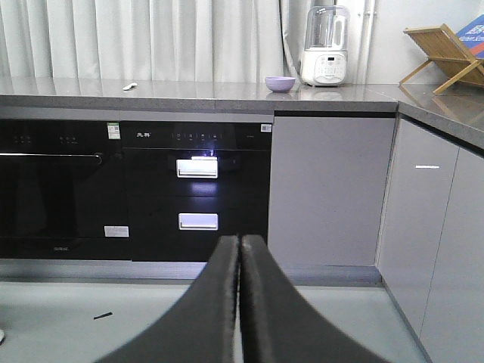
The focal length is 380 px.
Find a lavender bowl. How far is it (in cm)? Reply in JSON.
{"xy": [280, 84], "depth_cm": 155.7}
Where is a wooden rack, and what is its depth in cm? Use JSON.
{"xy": [446, 53], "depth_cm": 163.4}
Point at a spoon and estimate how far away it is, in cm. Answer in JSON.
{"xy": [130, 86], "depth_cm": 166.4}
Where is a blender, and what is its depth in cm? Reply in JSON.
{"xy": [325, 45], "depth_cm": 181.6}
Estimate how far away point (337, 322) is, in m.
1.47
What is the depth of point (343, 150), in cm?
147.2
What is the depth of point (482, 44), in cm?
158.9
